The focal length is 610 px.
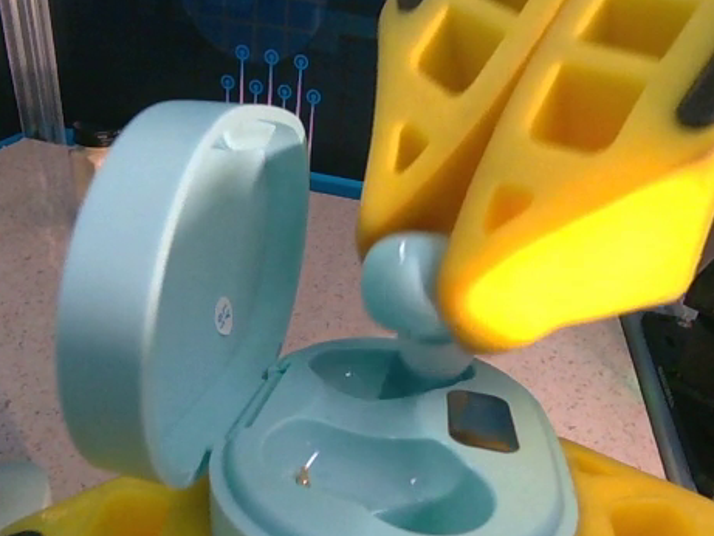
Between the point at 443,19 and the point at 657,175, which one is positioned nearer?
the point at 657,175

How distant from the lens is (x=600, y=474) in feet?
0.242

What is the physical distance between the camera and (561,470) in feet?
0.219

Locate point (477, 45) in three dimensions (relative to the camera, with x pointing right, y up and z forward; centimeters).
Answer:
(1.7, 3.0, 8.1)

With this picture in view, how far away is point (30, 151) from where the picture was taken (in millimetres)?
730

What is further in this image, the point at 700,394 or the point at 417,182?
the point at 700,394

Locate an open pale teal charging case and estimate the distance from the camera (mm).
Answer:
(394,496), 65 mm

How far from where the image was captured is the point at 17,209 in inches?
23.75

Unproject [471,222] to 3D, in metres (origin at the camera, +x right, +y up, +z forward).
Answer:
(0.014, 0.005, 0.071)

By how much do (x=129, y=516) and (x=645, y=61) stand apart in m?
0.076

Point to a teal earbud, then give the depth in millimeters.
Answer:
[409, 295], 74 millimeters

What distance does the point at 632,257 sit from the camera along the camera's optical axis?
7.2 centimetres

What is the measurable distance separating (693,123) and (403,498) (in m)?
0.050

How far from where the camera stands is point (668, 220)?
6.7 cm

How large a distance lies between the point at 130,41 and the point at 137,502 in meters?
0.789

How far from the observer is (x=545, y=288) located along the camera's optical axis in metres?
0.072

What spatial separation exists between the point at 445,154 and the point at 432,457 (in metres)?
0.036

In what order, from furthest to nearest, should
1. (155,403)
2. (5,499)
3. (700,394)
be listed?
(700,394) > (5,499) > (155,403)

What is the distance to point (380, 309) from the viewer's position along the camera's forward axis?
0.252 feet
